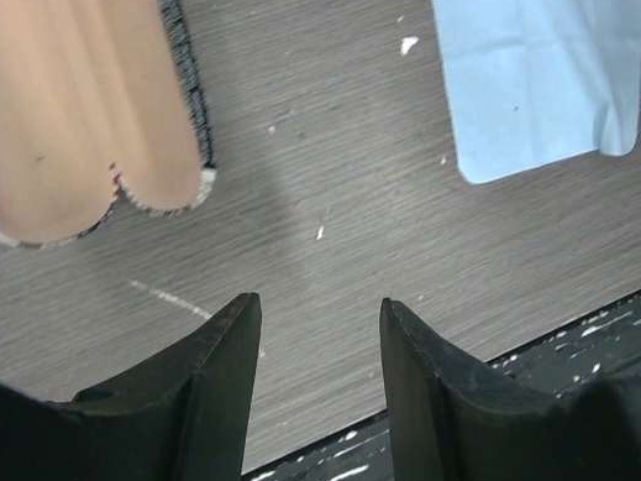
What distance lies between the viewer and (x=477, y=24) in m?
0.256

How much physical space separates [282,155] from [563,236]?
0.181 m

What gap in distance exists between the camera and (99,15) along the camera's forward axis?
211 mm

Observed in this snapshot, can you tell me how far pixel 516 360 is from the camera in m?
0.303

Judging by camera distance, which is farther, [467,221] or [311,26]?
[467,221]

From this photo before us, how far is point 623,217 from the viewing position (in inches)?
11.95

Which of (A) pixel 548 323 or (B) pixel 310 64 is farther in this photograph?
(A) pixel 548 323

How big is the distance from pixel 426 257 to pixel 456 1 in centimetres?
13.5

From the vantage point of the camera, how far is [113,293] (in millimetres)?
234

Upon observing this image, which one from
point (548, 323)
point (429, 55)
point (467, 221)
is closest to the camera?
point (429, 55)

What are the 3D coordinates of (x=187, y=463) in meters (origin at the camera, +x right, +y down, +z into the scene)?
(-0.020, 0.033, 0.070)

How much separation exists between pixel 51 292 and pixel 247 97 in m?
0.131

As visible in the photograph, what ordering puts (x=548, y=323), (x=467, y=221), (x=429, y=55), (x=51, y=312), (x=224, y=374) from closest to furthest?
(x=224, y=374)
(x=51, y=312)
(x=429, y=55)
(x=467, y=221)
(x=548, y=323)

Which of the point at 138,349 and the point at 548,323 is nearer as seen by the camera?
the point at 138,349

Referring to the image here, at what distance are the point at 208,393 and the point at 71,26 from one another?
0.195 metres

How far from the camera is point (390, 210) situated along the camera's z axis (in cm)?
26.3

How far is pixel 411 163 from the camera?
0.856 ft

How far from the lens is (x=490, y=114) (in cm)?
26.7

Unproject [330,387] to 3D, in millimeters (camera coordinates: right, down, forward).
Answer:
(6, 83, 273)

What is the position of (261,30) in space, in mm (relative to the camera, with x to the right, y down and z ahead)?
(-28, -99, 230)

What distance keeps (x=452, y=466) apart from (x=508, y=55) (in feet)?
0.828

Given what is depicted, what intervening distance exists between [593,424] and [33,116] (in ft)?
0.781

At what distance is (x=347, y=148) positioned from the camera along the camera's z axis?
25.1 cm
